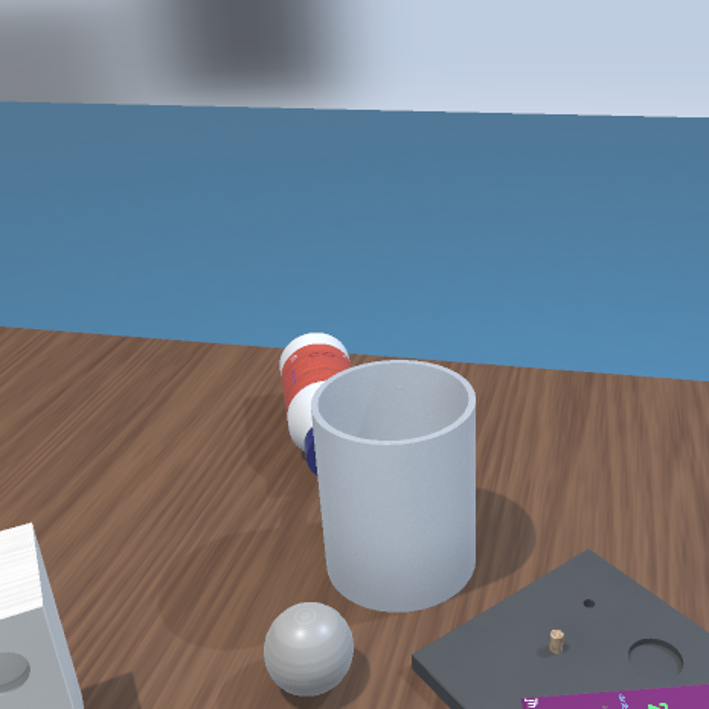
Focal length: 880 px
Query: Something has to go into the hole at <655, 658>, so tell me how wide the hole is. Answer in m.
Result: about 0.021 metres
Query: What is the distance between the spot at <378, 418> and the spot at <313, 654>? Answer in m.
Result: about 0.122 metres
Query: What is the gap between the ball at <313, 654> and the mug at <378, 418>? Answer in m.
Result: about 0.027 metres
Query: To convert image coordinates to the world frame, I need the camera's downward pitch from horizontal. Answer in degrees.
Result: about 28 degrees
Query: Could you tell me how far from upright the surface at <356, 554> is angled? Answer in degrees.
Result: about 0 degrees
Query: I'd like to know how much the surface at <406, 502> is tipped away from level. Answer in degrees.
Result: about 90 degrees
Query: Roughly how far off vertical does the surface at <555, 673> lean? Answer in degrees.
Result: about 90 degrees
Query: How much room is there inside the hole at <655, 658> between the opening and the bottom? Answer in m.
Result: about 0.003 metres
